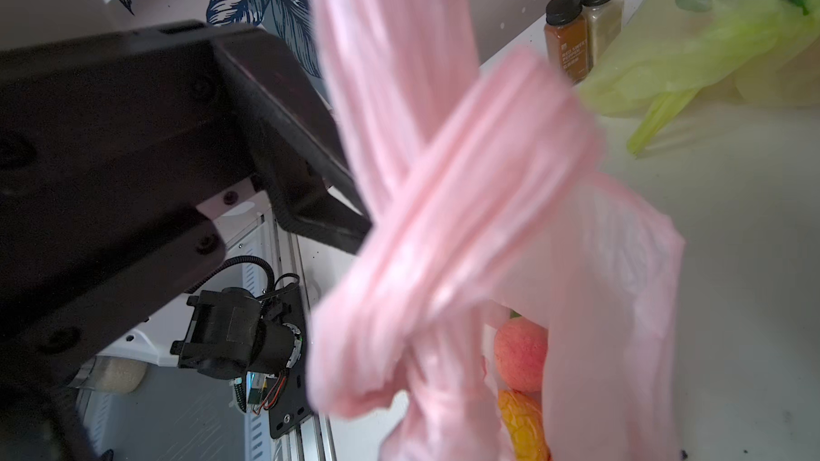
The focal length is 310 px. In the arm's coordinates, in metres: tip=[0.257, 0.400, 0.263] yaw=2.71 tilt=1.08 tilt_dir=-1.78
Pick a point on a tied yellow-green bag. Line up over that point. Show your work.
Tied yellow-green bag: at (756, 24)
Where the gripper would land: (539, 423)
Gap right in the image ≈ 0.208 m
Gap up in the image ≈ 0.222 m
Image right, in the arm's axes = (cos(yaw), sin(yaw)) = (cos(2.71), sin(2.71)) = (-0.908, 0.418)
Image up, in the arm's axes = (-sin(yaw), cos(yaw)) = (-0.418, -0.908)
Move = gap right × image right + gap up × image up = 0.208 × (-0.908, 0.418) + 0.222 × (-0.418, -0.908) = (-0.282, -0.115) m
Target = tip + move = (0.257, 0.400) + (-0.282, -0.115) = (-0.025, 0.285) m
Length of the move = √((-0.282)² + (-0.115)²) = 0.305 m
Lined up before the move (within 0.02 m)? 0.305 ≥ 0.02, so no
